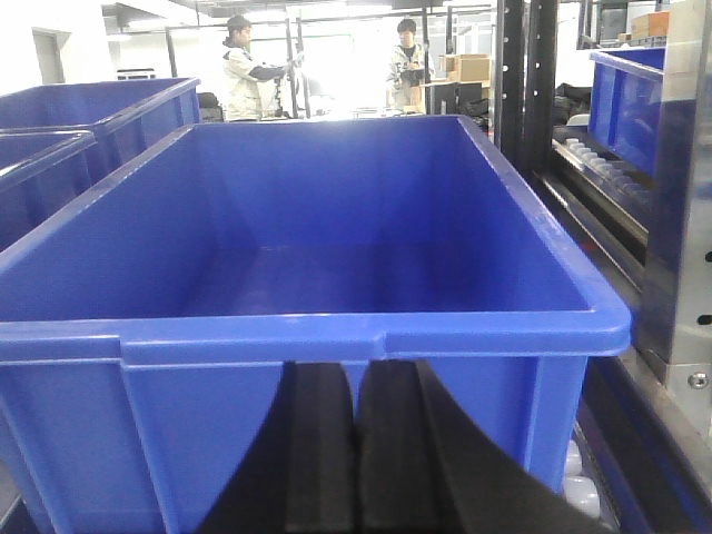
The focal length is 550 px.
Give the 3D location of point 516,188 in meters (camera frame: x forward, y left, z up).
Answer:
(0.429, -0.126, 0.047)

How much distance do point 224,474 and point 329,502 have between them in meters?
0.263

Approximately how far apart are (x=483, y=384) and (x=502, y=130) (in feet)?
2.689

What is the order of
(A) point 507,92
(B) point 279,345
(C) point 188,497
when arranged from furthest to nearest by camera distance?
(A) point 507,92, (C) point 188,497, (B) point 279,345

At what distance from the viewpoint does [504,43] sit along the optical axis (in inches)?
38.50

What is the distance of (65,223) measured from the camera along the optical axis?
396 mm

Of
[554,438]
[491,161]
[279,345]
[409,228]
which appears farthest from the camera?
[409,228]

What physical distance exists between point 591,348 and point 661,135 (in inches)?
9.66

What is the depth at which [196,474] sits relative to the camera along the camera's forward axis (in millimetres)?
310

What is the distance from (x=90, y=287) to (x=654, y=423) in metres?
0.433

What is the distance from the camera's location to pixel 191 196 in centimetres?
65.0

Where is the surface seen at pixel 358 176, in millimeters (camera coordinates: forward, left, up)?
(699, -5, 93)

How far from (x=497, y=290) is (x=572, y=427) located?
0.593 feet

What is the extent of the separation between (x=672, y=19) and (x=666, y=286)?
7.73 inches

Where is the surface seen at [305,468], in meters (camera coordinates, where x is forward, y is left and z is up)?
(0.078, 0.007, -0.031)

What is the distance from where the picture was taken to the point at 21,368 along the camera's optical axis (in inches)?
10.89

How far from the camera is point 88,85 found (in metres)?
1.088

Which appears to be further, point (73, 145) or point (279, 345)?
point (73, 145)

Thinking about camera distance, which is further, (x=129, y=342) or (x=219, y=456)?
(x=219, y=456)

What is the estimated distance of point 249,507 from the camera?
71 mm

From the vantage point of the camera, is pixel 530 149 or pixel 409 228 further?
pixel 530 149

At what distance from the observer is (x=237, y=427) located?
0.292 meters

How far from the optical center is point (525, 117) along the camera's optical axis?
100.5 cm
